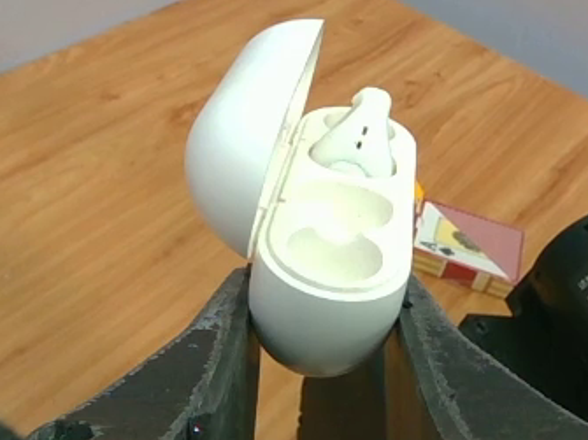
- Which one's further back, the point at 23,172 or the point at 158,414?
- The point at 23,172 is deeper.
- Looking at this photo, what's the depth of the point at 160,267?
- About 57.2 cm from the camera.
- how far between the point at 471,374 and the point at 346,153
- Roughly 4.7 cm in a straight line.
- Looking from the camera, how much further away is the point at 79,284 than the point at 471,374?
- The point at 79,284 is farther by 45.5 cm.
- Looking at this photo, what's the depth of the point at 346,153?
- Close to 12.8 cm.
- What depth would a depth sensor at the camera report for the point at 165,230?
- Depth: 59.9 cm.
